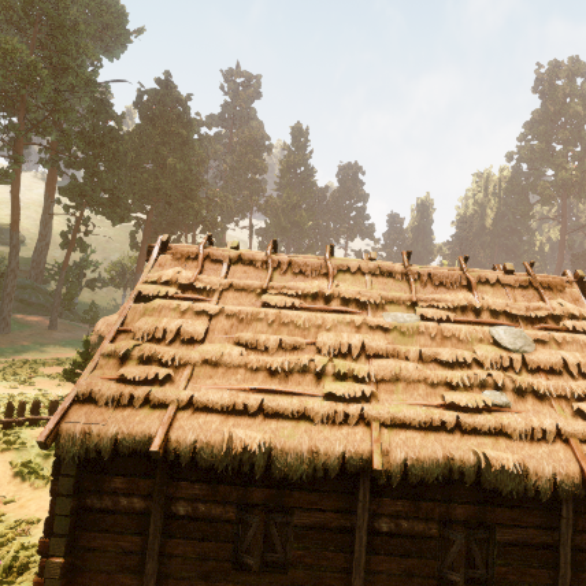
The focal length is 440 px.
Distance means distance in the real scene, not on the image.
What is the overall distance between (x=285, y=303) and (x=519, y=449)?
20.8ft

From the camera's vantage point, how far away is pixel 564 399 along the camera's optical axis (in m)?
9.27

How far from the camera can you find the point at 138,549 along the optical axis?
348 inches

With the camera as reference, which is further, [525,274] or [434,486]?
[525,274]

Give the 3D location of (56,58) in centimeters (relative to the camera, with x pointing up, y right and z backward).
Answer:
(2227, -2220, -4337)

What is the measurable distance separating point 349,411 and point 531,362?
4.64 m

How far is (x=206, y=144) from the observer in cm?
6872

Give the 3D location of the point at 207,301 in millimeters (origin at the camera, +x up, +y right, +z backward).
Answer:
(-232, -2177, -11592)

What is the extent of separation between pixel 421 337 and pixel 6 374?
25.4 meters

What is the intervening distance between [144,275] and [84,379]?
3.54 m

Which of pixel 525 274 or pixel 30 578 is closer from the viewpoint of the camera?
pixel 30 578

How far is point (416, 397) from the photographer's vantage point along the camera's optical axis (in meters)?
9.30

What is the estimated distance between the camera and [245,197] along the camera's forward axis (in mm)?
66882

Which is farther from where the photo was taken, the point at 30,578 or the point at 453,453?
the point at 30,578

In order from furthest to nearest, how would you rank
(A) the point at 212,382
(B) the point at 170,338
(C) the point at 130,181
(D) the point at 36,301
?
(D) the point at 36,301, (C) the point at 130,181, (B) the point at 170,338, (A) the point at 212,382

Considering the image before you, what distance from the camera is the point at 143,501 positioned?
351 inches

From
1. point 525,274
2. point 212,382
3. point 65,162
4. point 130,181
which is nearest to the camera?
point 212,382

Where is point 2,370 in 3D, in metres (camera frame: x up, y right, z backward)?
(-4.63, -17.25, -27.72)

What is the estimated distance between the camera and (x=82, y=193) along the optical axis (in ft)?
146

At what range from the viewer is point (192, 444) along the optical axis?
853 cm

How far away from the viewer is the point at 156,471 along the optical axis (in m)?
8.84

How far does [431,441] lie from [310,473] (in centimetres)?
246

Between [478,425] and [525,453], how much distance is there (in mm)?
983
